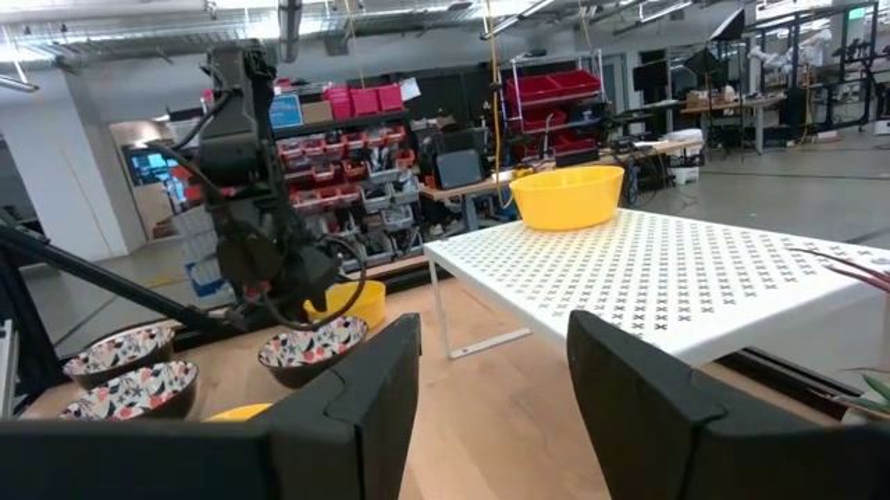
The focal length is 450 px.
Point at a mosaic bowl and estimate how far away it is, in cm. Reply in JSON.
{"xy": [335, 339], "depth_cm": 54.1}
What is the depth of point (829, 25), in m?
4.354
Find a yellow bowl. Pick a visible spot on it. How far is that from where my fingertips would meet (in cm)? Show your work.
Where the fingertips would meet: pixel (490, 330), depth ≈ 10.9 cm
Yellow bowl: pixel (566, 196), depth ≈ 43.4 cm
Forward = object depth - fingertip depth = 43.4 - 10.9 = 32.5 cm
Right of the fingertips ≈ 10.5 cm
Down from the fingertips ≈ -7.4 cm
Distance = √(forward² + right² + down²) = √(32.5² + 10.5² + (-7.4)²) = 34.9 cm
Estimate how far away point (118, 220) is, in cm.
459.7
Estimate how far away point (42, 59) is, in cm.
426.3
